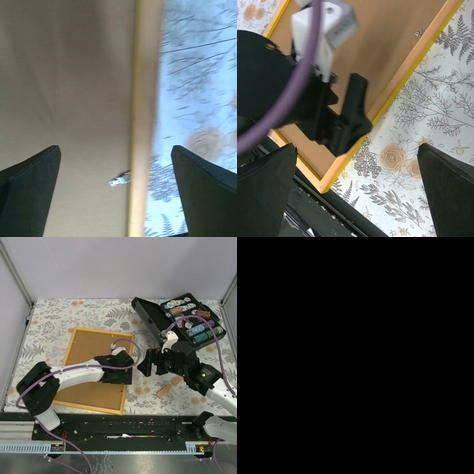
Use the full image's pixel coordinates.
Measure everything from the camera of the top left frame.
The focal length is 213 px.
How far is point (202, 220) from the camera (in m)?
0.095
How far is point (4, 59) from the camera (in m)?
0.143
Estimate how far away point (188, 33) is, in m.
0.154
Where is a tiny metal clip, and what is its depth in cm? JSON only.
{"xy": [119, 182], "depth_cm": 19.7}
